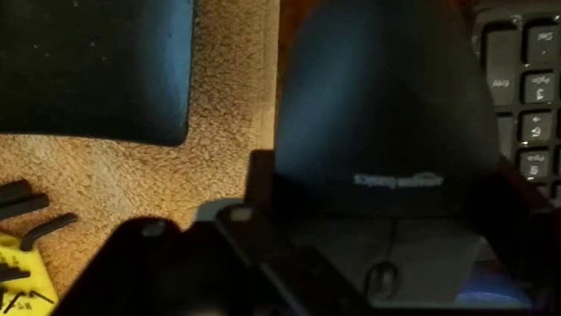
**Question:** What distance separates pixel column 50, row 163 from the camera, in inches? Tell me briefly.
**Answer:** The depth of pixel column 50, row 163 is 10.1 inches.

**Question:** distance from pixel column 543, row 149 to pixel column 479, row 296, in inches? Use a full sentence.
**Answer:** The actual distance between pixel column 543, row 149 and pixel column 479, row 296 is close to 3.3 inches.

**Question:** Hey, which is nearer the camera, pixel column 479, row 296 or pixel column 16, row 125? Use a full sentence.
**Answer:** Between pixel column 479, row 296 and pixel column 16, row 125, the one more in the foreground is pixel column 16, row 125.

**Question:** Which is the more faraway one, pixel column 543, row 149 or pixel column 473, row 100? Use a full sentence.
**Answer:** Of the pair pixel column 543, row 149 and pixel column 473, row 100, the one farther out is pixel column 543, row 149.

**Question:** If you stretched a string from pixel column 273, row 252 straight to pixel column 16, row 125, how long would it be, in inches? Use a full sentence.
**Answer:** A straight line from pixel column 273, row 252 to pixel column 16, row 125 would be 6.0 inches long.

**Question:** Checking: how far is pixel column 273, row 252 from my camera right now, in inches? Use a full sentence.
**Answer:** From the look of it, pixel column 273, row 252 is 4.1 inches from the camera.

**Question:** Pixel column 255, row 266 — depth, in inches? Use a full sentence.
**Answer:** The photo places pixel column 255, row 266 at a depth of 4.0 inches.

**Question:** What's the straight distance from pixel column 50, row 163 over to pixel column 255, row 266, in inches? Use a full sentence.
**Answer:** distance from pixel column 50, row 163 to pixel column 255, row 266 is roughly 7.3 inches

